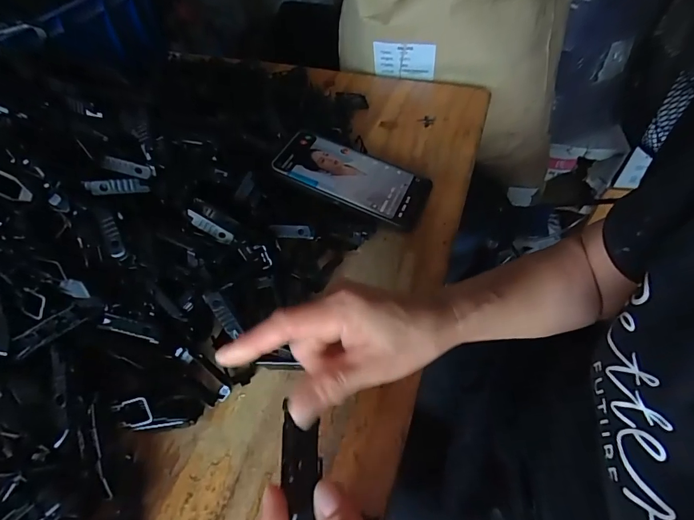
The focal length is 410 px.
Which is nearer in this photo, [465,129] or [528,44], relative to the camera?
[465,129]

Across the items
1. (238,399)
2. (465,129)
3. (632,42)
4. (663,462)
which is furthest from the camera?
(632,42)

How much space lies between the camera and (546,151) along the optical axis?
0.743 m

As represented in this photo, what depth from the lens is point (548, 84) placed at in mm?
651

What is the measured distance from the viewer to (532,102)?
0.659 m

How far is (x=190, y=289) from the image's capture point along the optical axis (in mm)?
318

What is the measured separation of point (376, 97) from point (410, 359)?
0.438 metres

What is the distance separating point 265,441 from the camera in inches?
11.52

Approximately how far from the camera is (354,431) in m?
0.293

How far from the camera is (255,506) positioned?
0.265 metres

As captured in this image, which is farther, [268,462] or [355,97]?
[355,97]

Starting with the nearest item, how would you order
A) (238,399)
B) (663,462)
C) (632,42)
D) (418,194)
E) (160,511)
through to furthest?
(663,462) → (160,511) → (238,399) → (418,194) → (632,42)

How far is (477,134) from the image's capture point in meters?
0.529

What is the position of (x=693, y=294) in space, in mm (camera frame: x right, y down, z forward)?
(173, 17, 204)

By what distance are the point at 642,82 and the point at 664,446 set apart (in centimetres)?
98.3

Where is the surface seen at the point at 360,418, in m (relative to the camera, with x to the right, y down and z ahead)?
(0.010, 0.116, 0.298)

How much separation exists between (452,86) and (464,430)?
461mm

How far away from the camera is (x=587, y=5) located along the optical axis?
0.742 m

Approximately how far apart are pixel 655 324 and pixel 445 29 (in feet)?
1.645

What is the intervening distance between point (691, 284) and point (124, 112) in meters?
0.388

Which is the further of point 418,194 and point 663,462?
point 418,194

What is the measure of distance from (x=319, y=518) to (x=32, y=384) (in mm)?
215

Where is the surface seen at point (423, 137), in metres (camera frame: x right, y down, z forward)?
(0.096, -0.156, 0.517)
